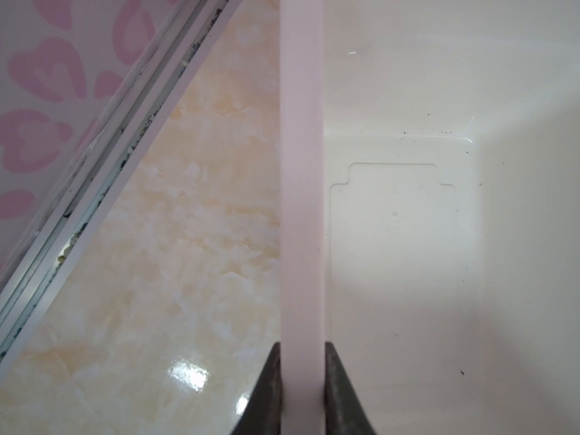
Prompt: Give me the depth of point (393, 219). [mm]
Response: ~238 mm

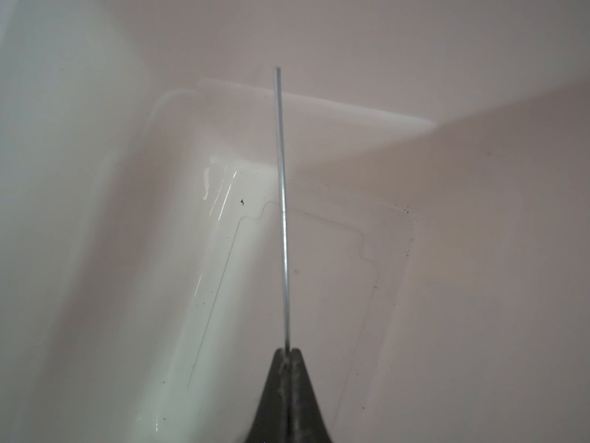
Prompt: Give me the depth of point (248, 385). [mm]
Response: ~227 mm

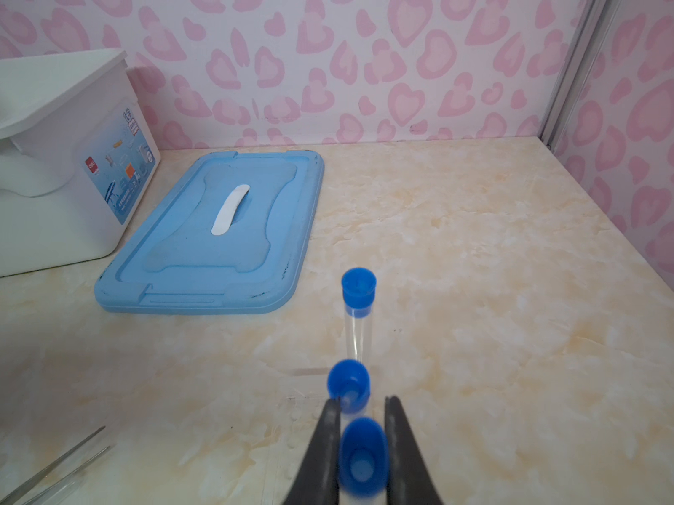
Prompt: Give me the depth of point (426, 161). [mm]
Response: ~508 mm

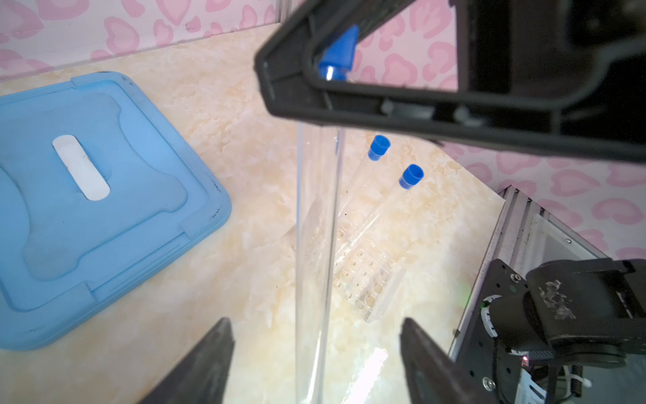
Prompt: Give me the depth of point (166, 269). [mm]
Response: ~265 mm

